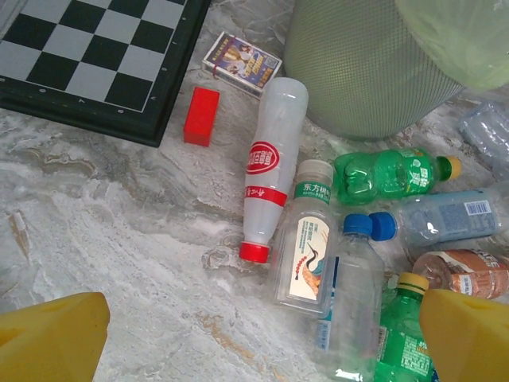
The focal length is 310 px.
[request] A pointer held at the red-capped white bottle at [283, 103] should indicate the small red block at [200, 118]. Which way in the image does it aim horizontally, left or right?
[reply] left
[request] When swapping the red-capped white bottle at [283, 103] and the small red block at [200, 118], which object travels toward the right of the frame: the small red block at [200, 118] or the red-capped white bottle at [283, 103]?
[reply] the small red block
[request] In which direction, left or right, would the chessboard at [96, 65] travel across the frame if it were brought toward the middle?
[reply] right
